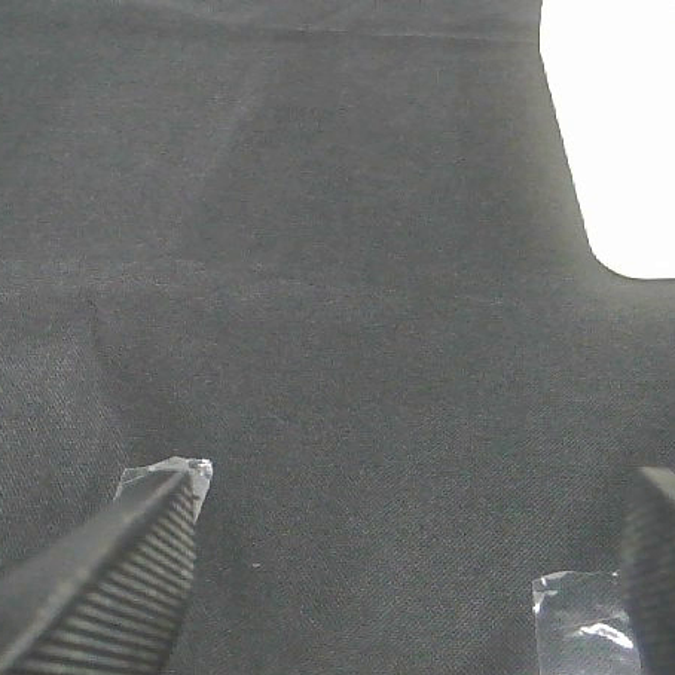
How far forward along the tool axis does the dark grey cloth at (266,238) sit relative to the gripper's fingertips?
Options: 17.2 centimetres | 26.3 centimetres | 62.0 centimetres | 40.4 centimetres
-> 40.4 centimetres
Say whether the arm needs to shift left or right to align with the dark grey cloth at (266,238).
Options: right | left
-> left
